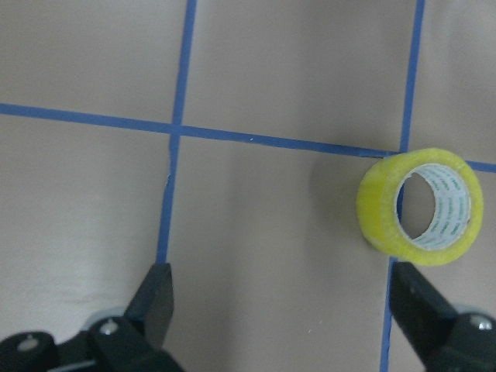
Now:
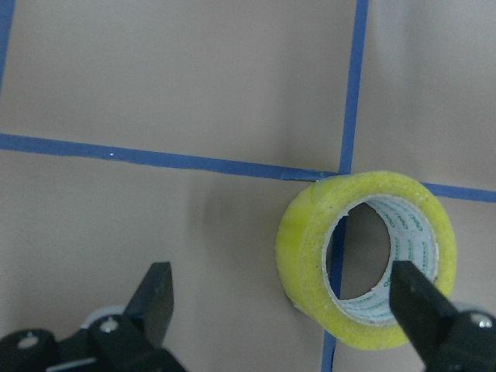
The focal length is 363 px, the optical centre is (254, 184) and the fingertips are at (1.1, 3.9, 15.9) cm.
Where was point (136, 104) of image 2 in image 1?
[266, 104]
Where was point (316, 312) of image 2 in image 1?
[390, 240]
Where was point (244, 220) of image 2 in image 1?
[335, 185]
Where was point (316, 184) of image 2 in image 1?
[383, 159]
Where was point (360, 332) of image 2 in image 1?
[418, 253]
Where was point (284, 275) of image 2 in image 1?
[363, 221]
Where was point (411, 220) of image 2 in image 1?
[451, 182]
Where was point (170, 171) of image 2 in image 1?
[287, 151]
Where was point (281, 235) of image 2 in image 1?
[360, 194]
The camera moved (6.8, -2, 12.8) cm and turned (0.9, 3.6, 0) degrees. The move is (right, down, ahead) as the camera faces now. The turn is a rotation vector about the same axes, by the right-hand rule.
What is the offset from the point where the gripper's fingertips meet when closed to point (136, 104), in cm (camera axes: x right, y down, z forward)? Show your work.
Match in image 1: (266, 104)
Lens distortion: small
Corrected for the turn = (266, 104) rotated by (-0.9, -3.6, 0) degrees = (243, 110)
Shift in x = 243 - 136 = 107 px
Pixels from centre = 243 - 254 = -11 px
Depth = (focal length * move right - pixels from centre * move ahead) / shift = (363 * 6.8 - (-11) * 12.8) / 107 = (2468.4 - (-140.8)) / 107 = 2609.2 / 107 = 24.4 cm
Right of the camera = (x - centre x) * depth / focal length = (136 - 254) * 24.4 / 363 = -7.9 cm
Down from the camera = (y - centre y) * depth / focal length = (104 - 184) * 24.4 / 363 = -5.4 cm
From the fingertips = (right, down, depth) - fingertips = (-7.9, -5.4, 24.4) - (1.1, 3.9, 15.9) = (-9.0, -9.3, 8.5) cm
Between the fingers? no
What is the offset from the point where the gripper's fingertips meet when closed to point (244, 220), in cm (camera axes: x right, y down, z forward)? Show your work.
Match in image 1: (335, 185)
Lens distortion: small
Corrected for the turn = (335, 185) rotated by (-0.9, -3.6, 0) degrees = (311, 191)
Shift in x = 311 - 244 = 67 px
Pixels from centre = 311 - 254 = 57 px
Depth = (focal length * move right - pixels from centre * move ahead) / shift = (363 * 6.8 - 57 * 12.8) / 67 = (2468.4 - 729.6) / 67 = 1738.8 / 67 = 26.0 cm
Right of the camera = (x - centre x) * depth / focal length = (244 - 254) * 26.0 / 363 = -0.7 cm
Down from the camera = (y - centre y) * depth / focal length = (220 - 184) * 26.0 / 363 = 2.6 cm
From the fingertips = (right, down, depth) - fingertips = (-0.7, 2.6, 26.0) - (1.1, 3.9, 15.9) = (-1.8, -1.3, 10.1) cm
Between the fingers? no
